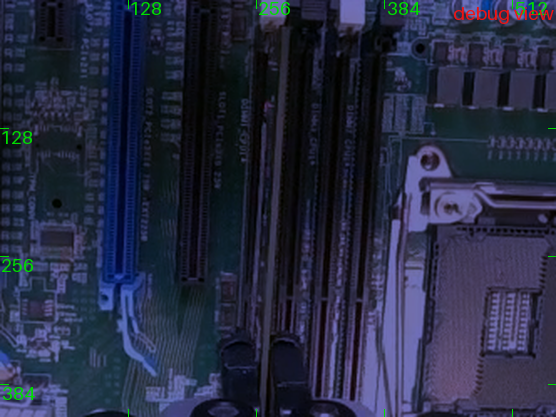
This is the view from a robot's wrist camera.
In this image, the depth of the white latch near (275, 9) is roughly 168 mm.
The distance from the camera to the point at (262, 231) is 193 mm.
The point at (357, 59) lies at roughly 189 mm from the camera.
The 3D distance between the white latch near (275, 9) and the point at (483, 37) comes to 65 mm.
